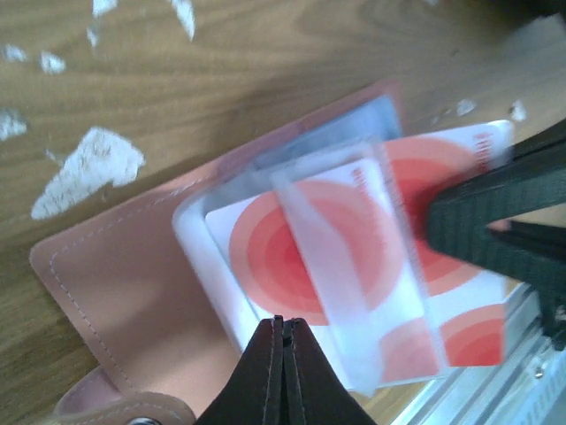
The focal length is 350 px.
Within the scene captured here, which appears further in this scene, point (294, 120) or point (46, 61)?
point (294, 120)

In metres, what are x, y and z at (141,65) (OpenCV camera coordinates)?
(-0.044, -0.047, 0.108)

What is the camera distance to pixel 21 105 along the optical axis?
0.304ft

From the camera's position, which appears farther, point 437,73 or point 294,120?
point 437,73

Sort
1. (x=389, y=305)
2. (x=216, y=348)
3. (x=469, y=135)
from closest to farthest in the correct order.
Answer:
(x=469, y=135), (x=389, y=305), (x=216, y=348)

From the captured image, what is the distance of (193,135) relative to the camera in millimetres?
119

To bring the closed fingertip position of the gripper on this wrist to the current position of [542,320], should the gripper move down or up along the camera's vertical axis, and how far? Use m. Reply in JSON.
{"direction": "down", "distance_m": 0.051}

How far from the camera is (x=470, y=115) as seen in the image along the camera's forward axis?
0.691 ft

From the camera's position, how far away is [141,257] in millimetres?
112

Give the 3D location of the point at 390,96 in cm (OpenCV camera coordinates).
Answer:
(5.4, -5.9, 17.0)

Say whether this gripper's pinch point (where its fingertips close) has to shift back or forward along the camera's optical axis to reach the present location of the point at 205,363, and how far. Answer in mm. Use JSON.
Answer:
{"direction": "forward", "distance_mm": 30}

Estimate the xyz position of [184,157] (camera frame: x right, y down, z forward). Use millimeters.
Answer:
(-33, -20, 117)

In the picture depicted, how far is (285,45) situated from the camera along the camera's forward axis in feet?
0.447

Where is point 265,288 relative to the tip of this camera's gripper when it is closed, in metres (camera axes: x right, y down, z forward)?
(-0.006, -0.011, 0.016)

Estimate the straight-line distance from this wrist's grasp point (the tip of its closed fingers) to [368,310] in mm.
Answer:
30

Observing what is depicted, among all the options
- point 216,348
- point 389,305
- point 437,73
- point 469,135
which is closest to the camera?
point 469,135

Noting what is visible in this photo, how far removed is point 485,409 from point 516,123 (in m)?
0.201

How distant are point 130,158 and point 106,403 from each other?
74 mm

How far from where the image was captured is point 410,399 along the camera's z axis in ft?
0.634

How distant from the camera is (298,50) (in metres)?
0.140

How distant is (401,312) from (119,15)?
126 mm

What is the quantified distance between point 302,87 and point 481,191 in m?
0.084

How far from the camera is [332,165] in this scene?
0.310 ft

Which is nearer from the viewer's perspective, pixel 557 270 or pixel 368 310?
pixel 557 270

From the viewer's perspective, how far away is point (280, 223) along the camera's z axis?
0.103 m

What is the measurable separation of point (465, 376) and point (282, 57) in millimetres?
223

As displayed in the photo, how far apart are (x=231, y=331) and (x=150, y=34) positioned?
0.335 feet
